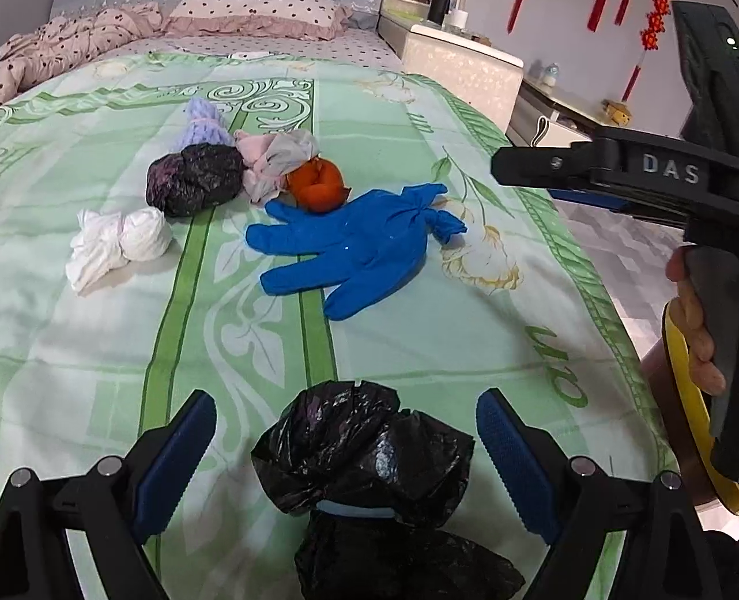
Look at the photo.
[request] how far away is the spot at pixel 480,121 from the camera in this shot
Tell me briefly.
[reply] 48.5 cm, roughly.
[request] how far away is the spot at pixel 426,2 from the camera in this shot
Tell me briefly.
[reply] 140.8 cm, roughly.
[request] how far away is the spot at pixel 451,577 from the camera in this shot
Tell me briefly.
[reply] 10.0 cm, roughly.
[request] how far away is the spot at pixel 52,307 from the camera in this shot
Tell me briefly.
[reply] 16.7 cm, roughly.
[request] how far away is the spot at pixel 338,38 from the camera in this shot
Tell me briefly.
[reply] 114.7 cm, roughly.
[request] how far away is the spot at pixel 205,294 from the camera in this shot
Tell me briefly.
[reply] 20.8 cm, roughly.
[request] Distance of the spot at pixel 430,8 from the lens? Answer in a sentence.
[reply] I'd estimate 135.7 cm.
